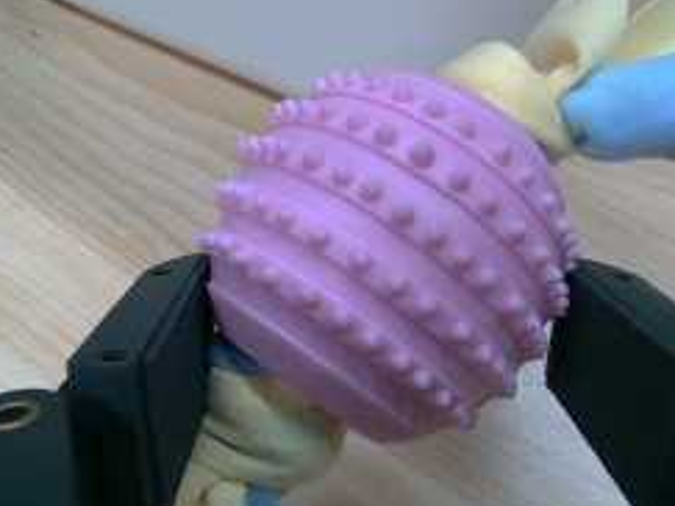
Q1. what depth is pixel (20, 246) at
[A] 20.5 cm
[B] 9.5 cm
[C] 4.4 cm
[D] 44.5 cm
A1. [A]

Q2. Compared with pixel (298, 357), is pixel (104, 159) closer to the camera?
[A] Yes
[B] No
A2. [B]

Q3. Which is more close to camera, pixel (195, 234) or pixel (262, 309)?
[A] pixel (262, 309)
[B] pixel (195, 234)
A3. [A]

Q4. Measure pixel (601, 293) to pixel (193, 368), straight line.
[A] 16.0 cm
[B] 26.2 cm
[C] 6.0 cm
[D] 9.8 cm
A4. [C]

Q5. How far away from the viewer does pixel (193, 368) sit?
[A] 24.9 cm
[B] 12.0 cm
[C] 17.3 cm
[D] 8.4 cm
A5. [D]

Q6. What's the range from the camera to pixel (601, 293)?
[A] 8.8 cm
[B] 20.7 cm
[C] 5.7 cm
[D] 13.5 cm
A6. [A]

